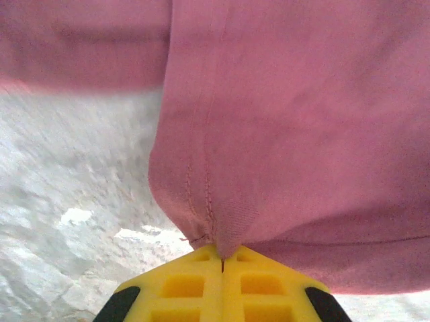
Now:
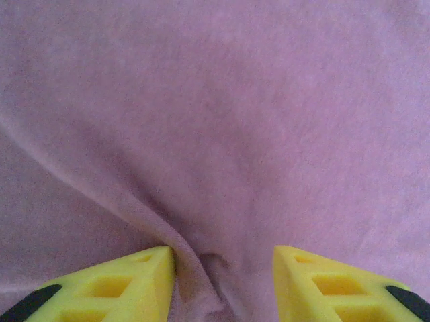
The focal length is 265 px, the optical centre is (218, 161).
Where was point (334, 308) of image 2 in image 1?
on the gripper
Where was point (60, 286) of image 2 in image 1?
on the gripper
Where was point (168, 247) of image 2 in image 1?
on the gripper
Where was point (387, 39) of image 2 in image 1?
out of view
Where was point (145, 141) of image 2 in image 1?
out of view
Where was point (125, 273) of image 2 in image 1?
on the gripper
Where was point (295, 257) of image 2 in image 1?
on the gripper
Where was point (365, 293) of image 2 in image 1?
on the gripper
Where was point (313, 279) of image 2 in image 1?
on the gripper
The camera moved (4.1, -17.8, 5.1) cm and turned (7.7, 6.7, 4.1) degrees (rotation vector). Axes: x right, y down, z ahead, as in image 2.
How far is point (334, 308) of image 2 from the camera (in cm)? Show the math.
Match in image 1: it moves with the camera, so can't triangulate
Estimated depth ≈ 5.6 cm
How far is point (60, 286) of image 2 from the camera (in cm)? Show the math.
Match in image 1: it moves with the camera, so can't triangulate
Estimated depth ≈ 6.3 cm
